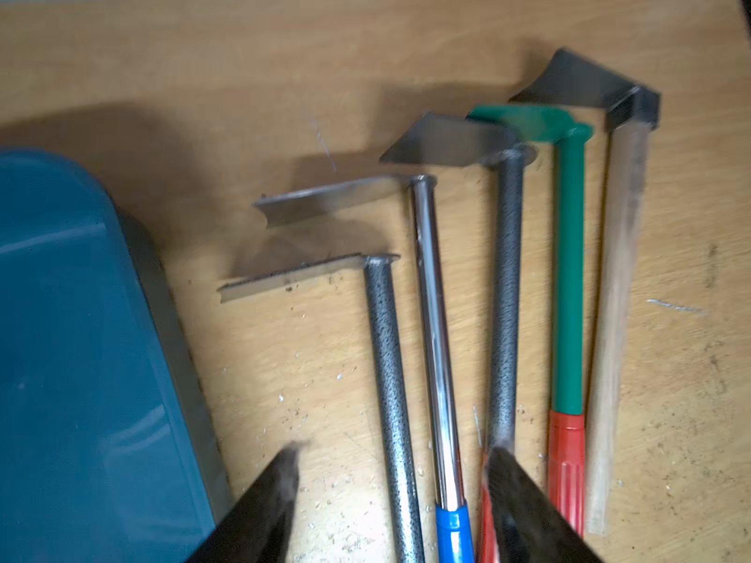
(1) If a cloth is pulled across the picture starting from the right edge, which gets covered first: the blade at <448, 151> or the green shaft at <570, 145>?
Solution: the green shaft
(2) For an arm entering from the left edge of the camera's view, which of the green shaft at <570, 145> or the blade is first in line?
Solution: the blade
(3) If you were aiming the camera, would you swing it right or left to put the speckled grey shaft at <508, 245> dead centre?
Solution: right
